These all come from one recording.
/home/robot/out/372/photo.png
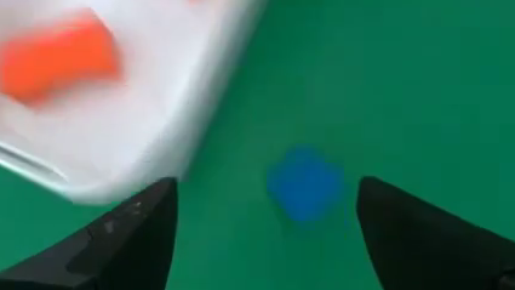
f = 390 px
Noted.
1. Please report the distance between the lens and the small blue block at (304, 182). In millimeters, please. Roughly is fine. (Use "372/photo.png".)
About 223 millimetres.
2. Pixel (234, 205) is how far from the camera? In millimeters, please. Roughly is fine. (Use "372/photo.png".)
Approximately 221 millimetres.
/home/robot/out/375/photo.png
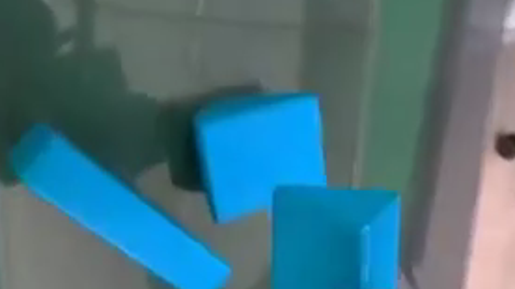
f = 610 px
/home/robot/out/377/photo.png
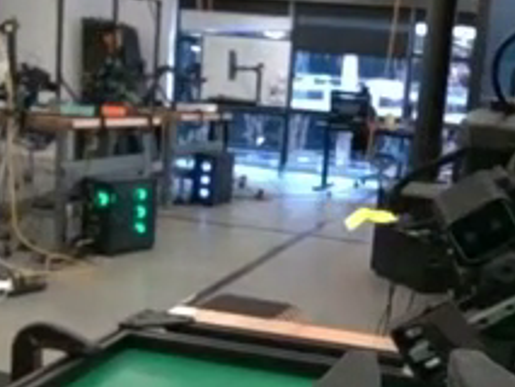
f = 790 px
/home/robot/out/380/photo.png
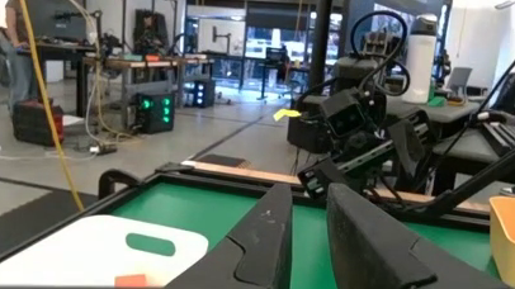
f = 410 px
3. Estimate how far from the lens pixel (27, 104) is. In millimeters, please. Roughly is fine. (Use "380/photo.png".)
Roughly 3764 millimetres.
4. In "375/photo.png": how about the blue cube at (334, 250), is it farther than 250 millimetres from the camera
no
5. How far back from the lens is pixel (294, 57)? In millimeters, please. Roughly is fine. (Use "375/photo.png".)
I'd say 207 millimetres.
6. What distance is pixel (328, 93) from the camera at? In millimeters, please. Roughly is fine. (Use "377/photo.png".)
Roughly 5411 millimetres.
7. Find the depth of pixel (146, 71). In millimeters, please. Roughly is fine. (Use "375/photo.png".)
181 millimetres from the camera.
